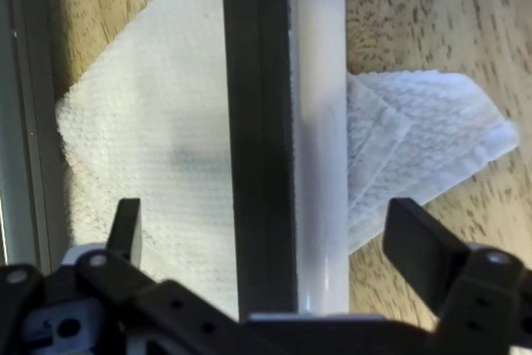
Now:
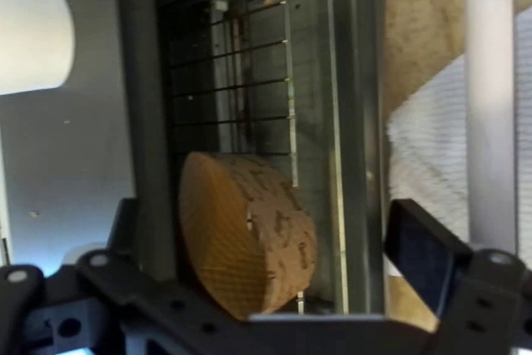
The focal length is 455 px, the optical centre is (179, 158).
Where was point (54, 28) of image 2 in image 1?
out of view
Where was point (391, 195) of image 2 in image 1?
[60, 196]
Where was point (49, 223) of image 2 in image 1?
out of view
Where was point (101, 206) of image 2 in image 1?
out of view
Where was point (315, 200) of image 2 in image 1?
out of view
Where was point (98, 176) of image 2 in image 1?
out of view
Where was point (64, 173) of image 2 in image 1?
out of view
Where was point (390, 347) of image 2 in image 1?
on the gripper
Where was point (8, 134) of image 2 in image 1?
out of view
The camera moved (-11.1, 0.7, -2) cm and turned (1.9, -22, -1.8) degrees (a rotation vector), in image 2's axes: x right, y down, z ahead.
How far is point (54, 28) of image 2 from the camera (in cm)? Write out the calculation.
Same point in image 1: out of view, so can't triangulate
Depth by eye: about 23.4 cm
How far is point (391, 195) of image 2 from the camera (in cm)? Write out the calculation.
Same point in image 1: (60, 196)
Lens distortion: small
Corrected for the turn = (60, 196) rotated by (-1.9, 22, 1.8) degrees = (236, 209)
Shift in x = 236 - 391 = -155 px
Pixels from centre = 236 - 179 = 57 px
Depth = (focal length * move right - pixels from centre * move ahead) / shift = (455 * (-11.1) - 57 * (-2)) / (-155) = (-5050.5 - (-114)) / (-155) = -4936.5 / (-155) = 31.8 cm
